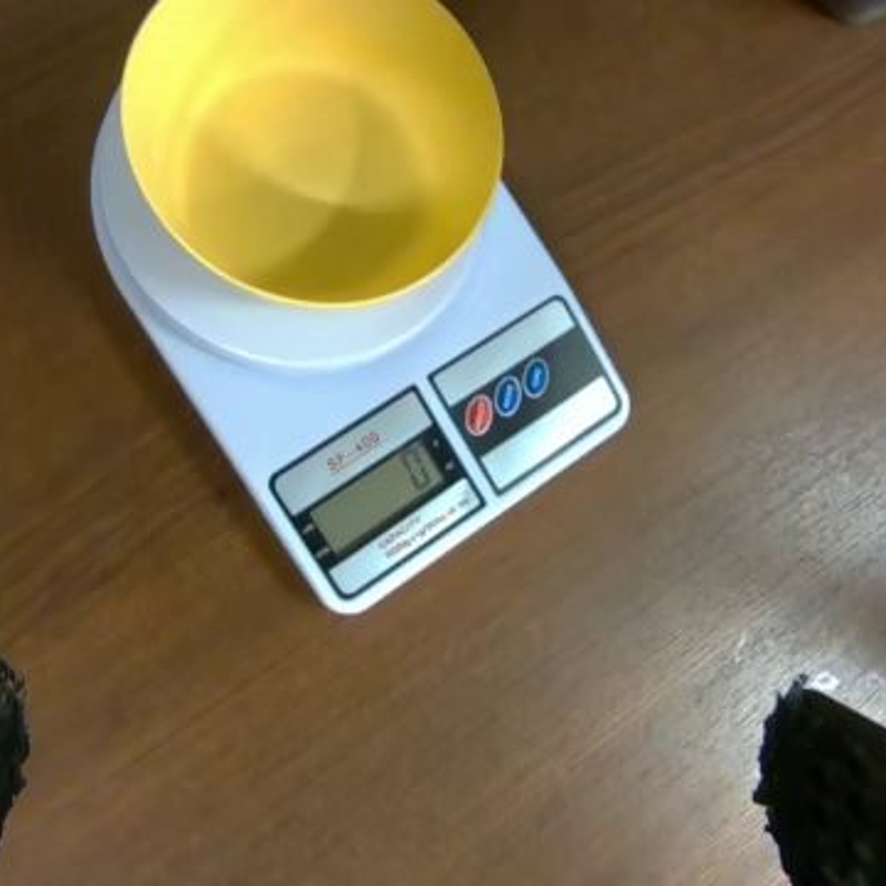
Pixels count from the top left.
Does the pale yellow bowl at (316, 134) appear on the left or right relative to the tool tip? left
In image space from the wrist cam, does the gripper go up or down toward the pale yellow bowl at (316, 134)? up
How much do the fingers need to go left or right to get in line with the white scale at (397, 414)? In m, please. left by 0.004
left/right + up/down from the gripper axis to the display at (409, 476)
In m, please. right by 0.001; down by 0.076
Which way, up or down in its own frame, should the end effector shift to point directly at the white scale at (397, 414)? down
